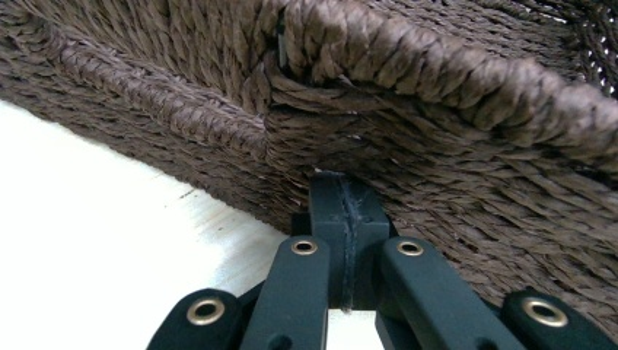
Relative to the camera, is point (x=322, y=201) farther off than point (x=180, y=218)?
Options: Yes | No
No

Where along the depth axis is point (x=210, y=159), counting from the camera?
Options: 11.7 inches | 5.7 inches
5.7 inches

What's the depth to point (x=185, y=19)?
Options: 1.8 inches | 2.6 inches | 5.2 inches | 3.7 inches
3.7 inches

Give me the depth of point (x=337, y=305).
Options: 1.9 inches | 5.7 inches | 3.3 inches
3.3 inches

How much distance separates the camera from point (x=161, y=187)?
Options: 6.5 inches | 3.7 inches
6.5 inches

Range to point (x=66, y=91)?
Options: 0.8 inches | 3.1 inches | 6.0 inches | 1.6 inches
6.0 inches

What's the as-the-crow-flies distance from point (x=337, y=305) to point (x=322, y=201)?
1.1 inches

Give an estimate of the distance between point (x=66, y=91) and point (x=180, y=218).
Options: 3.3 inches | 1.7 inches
3.3 inches

